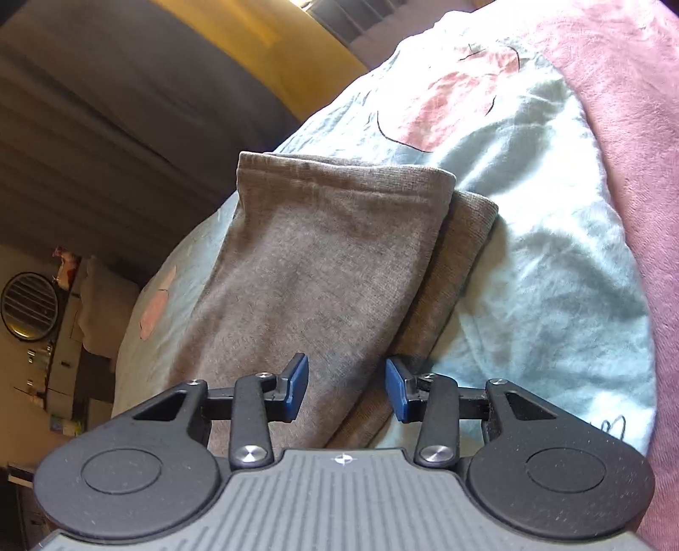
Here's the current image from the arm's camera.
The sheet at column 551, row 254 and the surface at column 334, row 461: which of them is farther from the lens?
sheet at column 551, row 254
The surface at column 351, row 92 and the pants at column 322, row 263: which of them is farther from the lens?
surface at column 351, row 92
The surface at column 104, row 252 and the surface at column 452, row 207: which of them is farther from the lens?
surface at column 104, row 252
